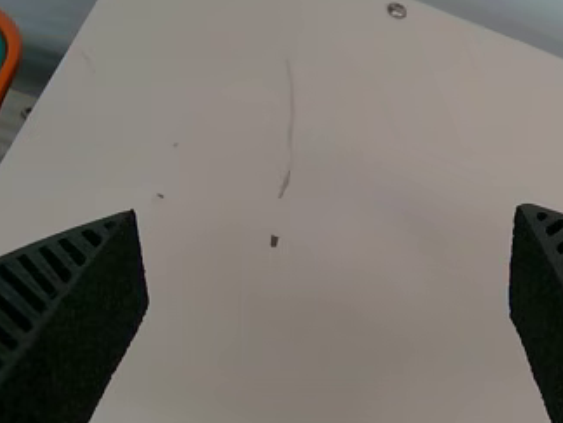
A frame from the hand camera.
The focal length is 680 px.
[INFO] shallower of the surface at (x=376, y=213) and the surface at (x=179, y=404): The surface at (x=179, y=404).
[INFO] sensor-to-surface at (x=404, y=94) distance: 41.4 cm.
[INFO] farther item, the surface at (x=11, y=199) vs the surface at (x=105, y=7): The surface at (x=105, y=7).
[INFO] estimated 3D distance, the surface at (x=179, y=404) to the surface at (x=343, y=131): 17.7 cm.
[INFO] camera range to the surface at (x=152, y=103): 36.3 cm.
